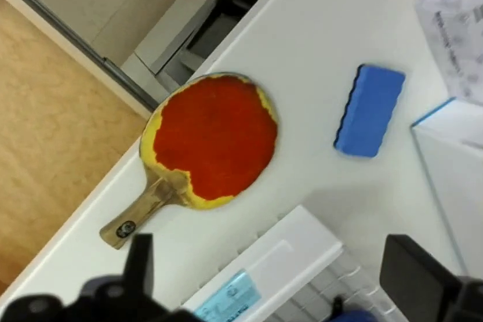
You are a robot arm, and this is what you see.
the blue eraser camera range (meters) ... 0.517
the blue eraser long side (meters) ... 0.110
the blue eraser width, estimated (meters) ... 0.059
